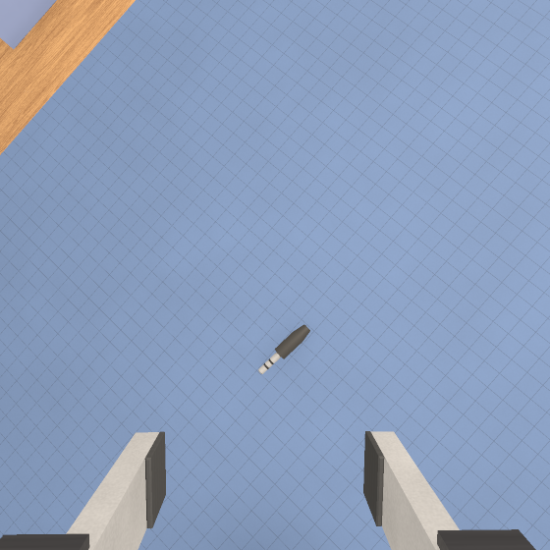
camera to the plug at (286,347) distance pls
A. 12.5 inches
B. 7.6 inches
B

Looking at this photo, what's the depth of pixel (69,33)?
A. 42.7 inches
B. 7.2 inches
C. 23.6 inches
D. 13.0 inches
A

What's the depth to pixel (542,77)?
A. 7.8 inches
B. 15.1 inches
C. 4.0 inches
A

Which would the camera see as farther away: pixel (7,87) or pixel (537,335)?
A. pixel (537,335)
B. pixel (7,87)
B

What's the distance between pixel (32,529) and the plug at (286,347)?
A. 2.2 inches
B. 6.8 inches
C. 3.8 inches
B

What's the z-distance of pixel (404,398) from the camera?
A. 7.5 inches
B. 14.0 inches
A

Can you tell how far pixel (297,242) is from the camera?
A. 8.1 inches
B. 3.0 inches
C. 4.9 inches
A

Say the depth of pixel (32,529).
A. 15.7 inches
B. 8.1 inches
B

